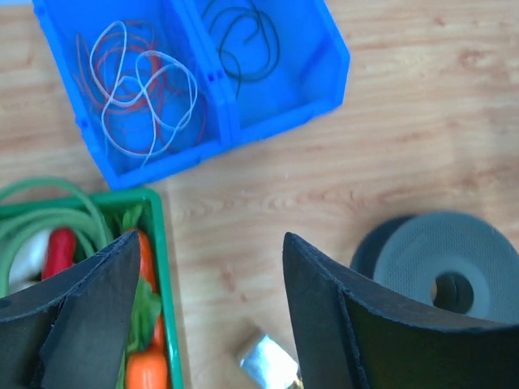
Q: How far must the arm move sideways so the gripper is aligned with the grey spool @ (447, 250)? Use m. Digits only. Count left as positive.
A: -0.280
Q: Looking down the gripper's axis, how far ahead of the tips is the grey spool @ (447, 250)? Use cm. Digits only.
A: 13.3
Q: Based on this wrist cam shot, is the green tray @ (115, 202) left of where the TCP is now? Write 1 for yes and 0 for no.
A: 1
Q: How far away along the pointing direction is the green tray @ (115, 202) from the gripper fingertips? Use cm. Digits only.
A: 16.9
